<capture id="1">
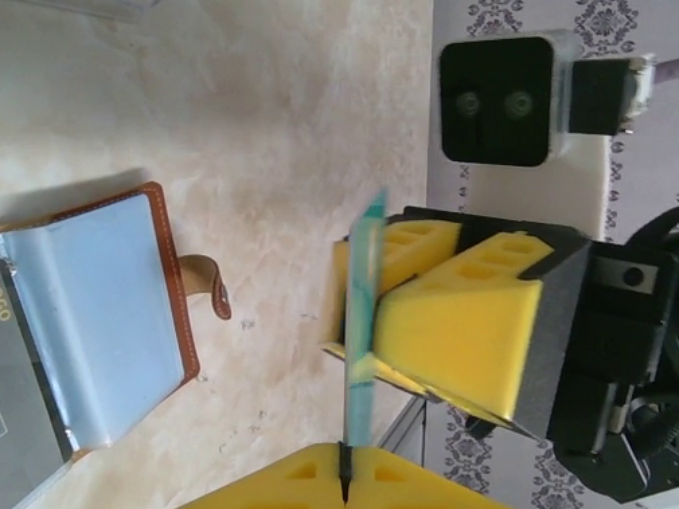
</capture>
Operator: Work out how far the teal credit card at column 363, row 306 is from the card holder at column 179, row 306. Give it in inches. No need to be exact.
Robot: 7 inches
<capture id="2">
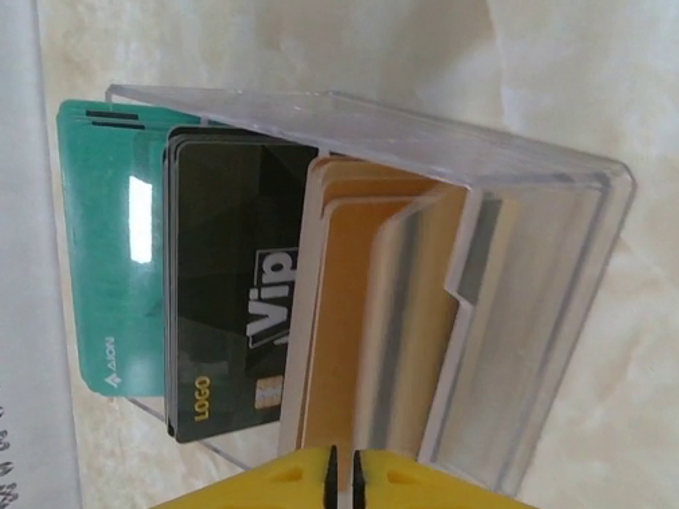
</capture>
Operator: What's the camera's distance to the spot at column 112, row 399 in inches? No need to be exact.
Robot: 14 inches
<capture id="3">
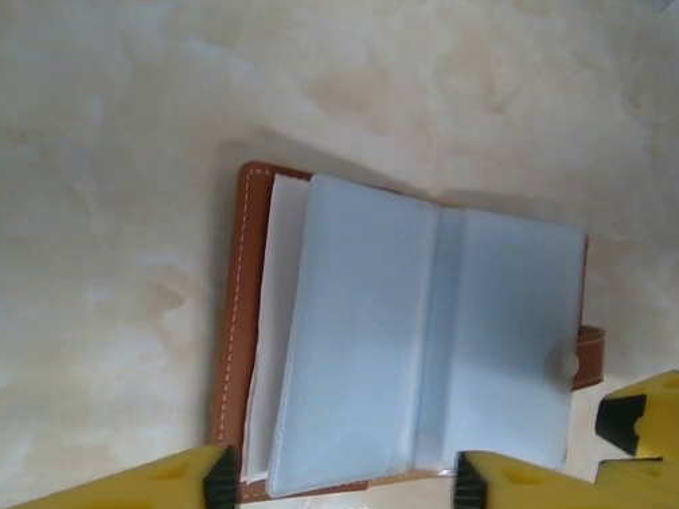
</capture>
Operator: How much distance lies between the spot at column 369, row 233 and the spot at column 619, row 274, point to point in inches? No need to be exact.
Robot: 6 inches
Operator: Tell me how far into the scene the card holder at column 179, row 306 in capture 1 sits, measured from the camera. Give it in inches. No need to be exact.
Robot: 10 inches
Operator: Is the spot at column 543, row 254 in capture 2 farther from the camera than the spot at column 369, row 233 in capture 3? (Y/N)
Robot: N
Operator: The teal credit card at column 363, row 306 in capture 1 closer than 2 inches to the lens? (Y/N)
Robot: N
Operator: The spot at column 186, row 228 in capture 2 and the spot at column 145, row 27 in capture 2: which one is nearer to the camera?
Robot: the spot at column 186, row 228 in capture 2
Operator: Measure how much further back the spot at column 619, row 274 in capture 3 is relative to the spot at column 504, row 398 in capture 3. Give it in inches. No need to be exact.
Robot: 2 inches
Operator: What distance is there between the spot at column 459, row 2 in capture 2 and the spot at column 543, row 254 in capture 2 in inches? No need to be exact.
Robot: 3 inches
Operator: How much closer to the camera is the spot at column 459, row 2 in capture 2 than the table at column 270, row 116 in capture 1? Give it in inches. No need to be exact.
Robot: 8 inches
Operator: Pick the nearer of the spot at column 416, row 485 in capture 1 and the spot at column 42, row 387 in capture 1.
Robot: the spot at column 416, row 485 in capture 1
